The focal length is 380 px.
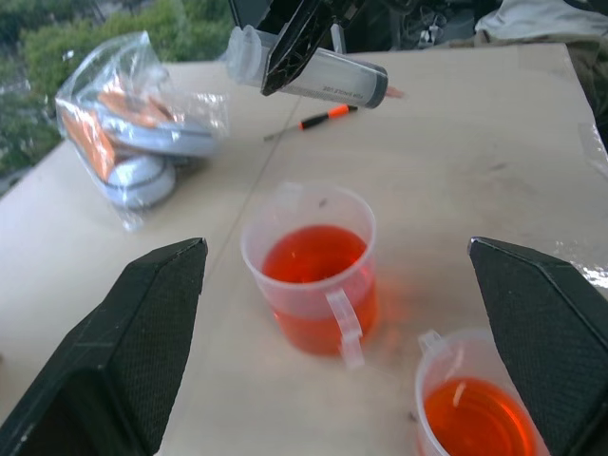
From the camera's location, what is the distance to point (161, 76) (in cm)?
49.0

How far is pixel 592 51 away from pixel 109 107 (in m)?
0.963

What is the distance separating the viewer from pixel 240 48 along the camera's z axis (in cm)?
23.9

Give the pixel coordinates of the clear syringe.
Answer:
[318,76]

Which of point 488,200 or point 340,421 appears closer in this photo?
point 340,421

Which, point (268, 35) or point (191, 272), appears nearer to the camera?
point (191, 272)

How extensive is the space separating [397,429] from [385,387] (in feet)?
0.091

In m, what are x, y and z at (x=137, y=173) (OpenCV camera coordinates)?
(-0.194, -0.066, 0.427)

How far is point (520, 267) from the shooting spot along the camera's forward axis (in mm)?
80

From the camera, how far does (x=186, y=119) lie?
0.452 metres

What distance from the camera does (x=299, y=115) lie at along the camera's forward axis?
0.514 meters

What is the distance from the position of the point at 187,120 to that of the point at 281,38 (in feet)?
0.870

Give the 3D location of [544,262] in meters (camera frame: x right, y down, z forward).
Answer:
(0.047, 0.006, 0.074)

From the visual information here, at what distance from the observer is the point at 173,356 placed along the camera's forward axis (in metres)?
0.073

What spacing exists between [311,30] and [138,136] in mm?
271

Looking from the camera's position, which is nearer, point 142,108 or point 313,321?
point 313,321

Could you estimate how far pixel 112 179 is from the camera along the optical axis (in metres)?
0.421

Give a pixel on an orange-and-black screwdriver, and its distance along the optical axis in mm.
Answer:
(318, 120), 495 mm

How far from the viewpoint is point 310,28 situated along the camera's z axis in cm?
21.8
